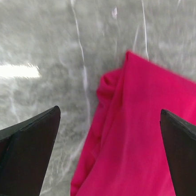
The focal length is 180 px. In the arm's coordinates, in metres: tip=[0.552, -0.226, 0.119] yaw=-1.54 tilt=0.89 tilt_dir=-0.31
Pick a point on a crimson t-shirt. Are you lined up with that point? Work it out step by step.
Crimson t-shirt: pixel (153, 135)
Going straight down, the gripper lands at: (85, 100)
Gap right in the picture: about 0.093 m
Gap up in the picture: about -0.052 m
Picture right, in the arm's axes = (cos(yaw), sin(yaw)) = (cos(-1.54), sin(-1.54)) = (0.031, -1.000)
Picture up, in the arm's axes = (-sin(yaw), cos(yaw)) = (1.000, 0.031)
Move = gap right * picture right + gap up * picture up = 0.093 * (0.031, -1.000) + (-0.052) * (1.000, 0.031) = (-0.049, -0.095) m
Goal = tip + move = (0.552, -0.226) + (-0.049, -0.095) = (0.503, -0.321) m
Distance to move = sqrt((-0.049)^2 + (-0.095)^2) = 0.107 m
Lined up (within 0.02 m)? 0.107 >= 0.02, so no
